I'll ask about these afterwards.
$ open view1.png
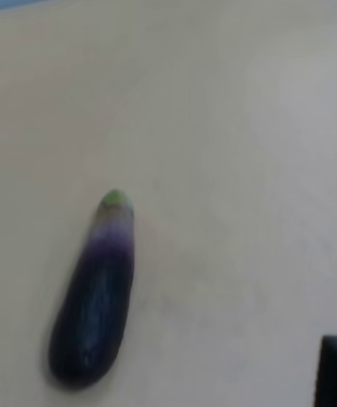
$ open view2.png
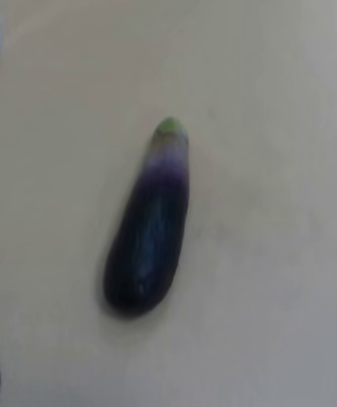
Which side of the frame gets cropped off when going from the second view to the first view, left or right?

left

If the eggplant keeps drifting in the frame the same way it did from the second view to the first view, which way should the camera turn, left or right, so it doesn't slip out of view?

left

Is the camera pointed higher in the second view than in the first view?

no

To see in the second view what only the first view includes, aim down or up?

up

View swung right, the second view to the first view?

yes

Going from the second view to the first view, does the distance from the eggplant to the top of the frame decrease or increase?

increase

